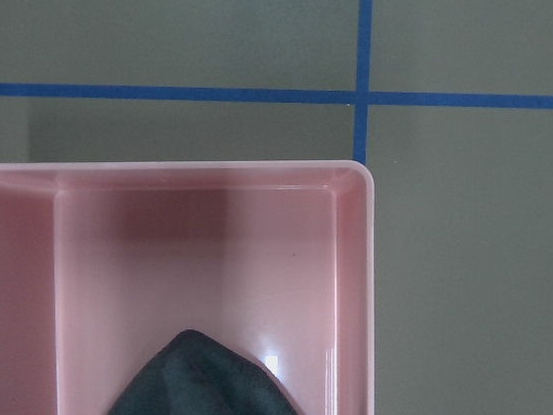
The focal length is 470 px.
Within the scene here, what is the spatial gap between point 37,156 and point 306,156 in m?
0.21

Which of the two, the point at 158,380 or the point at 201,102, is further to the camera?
the point at 201,102

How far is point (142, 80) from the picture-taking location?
373 millimetres

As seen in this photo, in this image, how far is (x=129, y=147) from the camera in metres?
0.37

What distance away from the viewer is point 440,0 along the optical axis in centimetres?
36.6

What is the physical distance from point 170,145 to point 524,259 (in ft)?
0.97

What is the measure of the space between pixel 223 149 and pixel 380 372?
21.7cm

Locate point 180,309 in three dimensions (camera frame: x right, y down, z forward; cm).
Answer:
(-7.6, 8.1, 36.9)

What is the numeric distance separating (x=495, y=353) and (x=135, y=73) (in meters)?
0.36

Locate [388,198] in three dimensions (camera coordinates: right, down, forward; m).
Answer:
(0.089, -0.007, 0.368)

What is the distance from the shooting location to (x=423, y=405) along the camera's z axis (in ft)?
1.20

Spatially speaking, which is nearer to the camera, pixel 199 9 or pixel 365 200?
pixel 365 200

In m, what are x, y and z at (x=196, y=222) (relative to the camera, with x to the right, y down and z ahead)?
(-0.063, 0.012, 0.369)

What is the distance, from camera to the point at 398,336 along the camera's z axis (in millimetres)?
367

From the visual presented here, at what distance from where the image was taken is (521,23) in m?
0.36

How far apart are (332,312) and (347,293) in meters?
0.03

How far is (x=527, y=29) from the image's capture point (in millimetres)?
364

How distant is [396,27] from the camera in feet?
1.20

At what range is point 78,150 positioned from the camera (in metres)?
0.37

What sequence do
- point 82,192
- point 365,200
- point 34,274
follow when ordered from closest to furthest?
point 365,200
point 34,274
point 82,192

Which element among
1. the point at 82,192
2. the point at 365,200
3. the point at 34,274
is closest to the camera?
the point at 365,200

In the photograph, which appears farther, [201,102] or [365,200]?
[201,102]

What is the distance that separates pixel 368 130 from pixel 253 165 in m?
0.14
